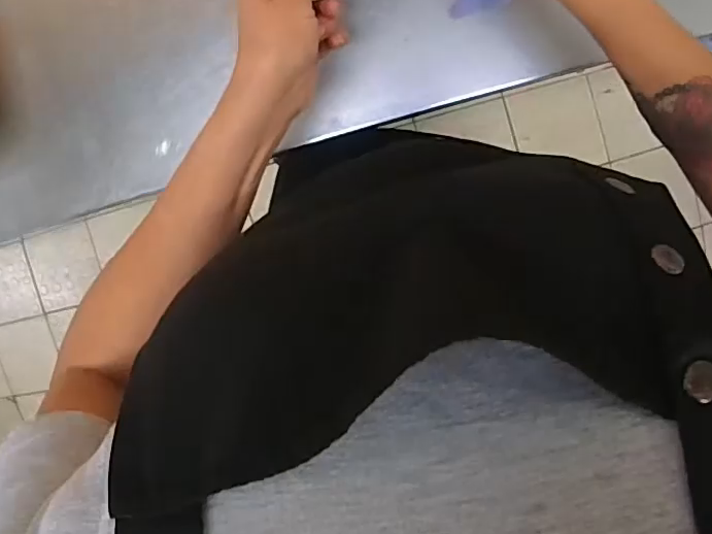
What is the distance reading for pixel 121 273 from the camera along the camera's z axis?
36.1 centimetres

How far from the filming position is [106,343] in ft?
1.122

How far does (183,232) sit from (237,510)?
212 mm

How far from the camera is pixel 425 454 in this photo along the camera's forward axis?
19.3 centimetres

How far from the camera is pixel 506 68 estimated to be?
0.542 m

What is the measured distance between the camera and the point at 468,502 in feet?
0.595

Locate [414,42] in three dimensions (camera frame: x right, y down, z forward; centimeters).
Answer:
(5.5, -19.6, 53.8)

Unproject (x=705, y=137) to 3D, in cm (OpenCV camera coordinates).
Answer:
(22.2, -7.4, 35.0)

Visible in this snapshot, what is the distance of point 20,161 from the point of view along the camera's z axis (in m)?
0.580

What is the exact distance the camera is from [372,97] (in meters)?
0.553

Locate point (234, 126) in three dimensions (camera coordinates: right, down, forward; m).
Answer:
(-0.071, -0.082, 0.361)

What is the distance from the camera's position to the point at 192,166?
0.367 m

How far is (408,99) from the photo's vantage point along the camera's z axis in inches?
21.67
